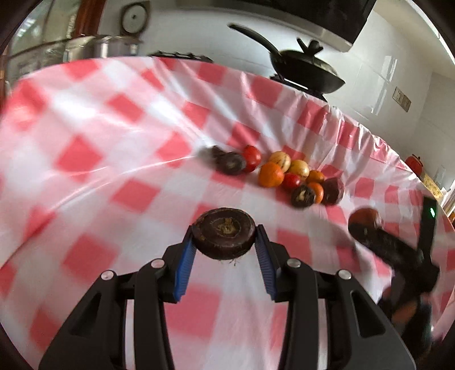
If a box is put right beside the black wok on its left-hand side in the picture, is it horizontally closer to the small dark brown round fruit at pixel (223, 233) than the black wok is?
Yes

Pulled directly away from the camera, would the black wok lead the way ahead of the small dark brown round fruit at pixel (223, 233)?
Yes

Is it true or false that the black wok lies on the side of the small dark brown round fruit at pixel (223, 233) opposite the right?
False

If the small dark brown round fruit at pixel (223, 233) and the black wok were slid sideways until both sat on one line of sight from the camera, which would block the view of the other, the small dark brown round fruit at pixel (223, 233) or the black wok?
The small dark brown round fruit

